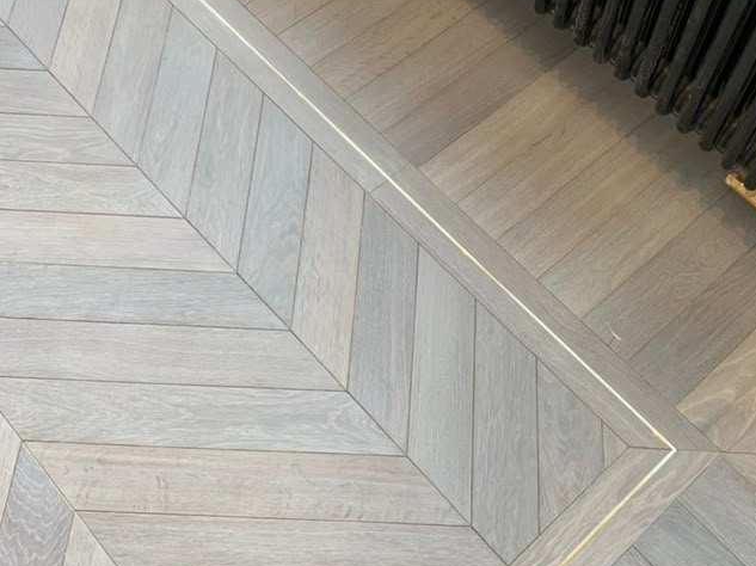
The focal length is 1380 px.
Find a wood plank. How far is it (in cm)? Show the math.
Pixel: (246, 483)
Edges: (49, 472), (461, 518)
Size in pixels = √((461 - 49)² + (518 - 472)²) = 415 px
True size ≈ 50.0 cm
Depth = focal length · true size / size in pixels = 1380 · 50.0 / 415 = 166.3 cm
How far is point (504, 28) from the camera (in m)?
1.98
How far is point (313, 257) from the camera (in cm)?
181.1
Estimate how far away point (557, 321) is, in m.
1.77
